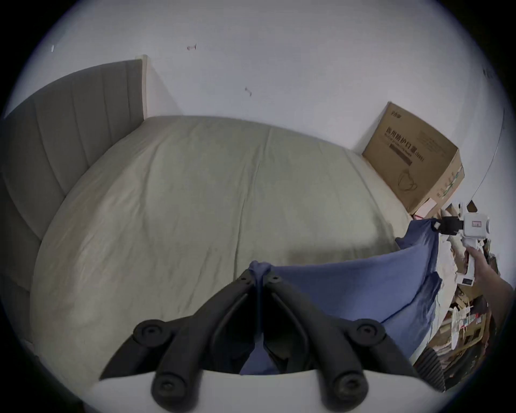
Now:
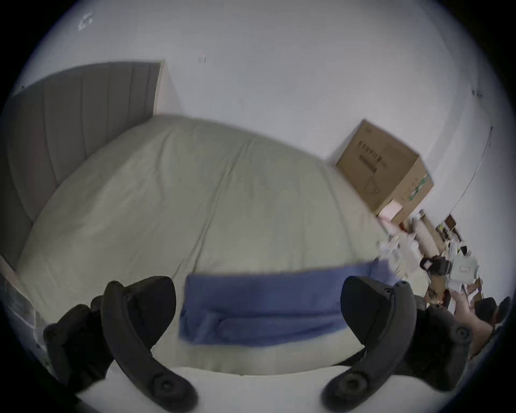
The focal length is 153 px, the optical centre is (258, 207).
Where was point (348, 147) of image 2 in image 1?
[374, 134]
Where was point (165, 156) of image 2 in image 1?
[155, 179]
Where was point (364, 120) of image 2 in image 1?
[389, 103]
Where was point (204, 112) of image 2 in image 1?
[205, 107]
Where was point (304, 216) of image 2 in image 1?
[353, 245]
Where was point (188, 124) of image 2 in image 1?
[186, 125]
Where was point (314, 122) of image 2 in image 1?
[337, 107]
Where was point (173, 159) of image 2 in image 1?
[165, 183]
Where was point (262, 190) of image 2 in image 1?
[297, 217]
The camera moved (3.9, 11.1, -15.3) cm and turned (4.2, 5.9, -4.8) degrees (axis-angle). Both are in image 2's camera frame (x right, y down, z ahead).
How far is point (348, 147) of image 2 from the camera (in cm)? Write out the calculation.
Same point in image 1: (374, 134)
Lens distortion: too large to triangulate
Depth ~ 110.7 cm
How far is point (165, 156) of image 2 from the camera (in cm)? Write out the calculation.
Same point in image 1: (155, 179)
Lens distortion: too large to triangulate
Depth ~ 46.0 cm
